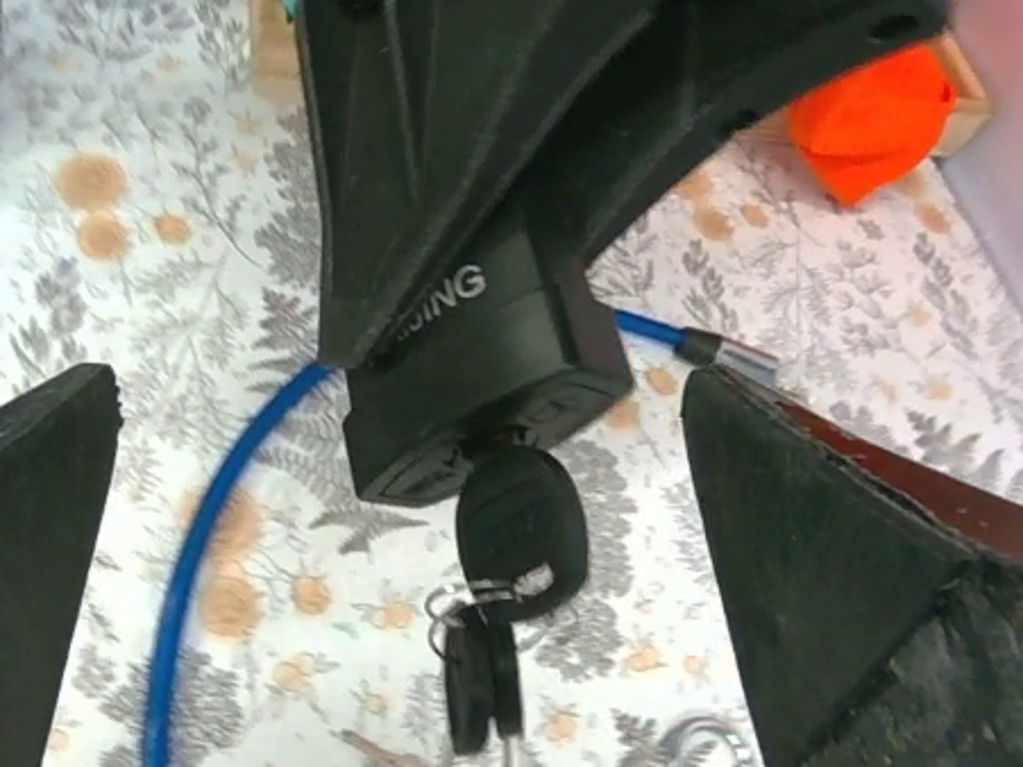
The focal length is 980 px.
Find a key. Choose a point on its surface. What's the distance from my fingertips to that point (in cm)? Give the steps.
Where the fingertips would meet: at (401, 388), depth: about 14.9 cm
Key: at (520, 507), depth: about 16.1 cm
Ahead = object depth - fingertip depth = 16.1 - 14.9 = 1.2 cm
Right of the fingertips: about 2.0 cm
Down from the fingertips: about 2.1 cm
Total distance = sqrt(ahead^2 + right^2 + down^2) = sqrt(1.2^2 + 2.0^2 + 2.1^2) = 3.1 cm
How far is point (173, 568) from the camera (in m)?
0.455
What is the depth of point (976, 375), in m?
0.668
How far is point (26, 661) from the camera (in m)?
0.113
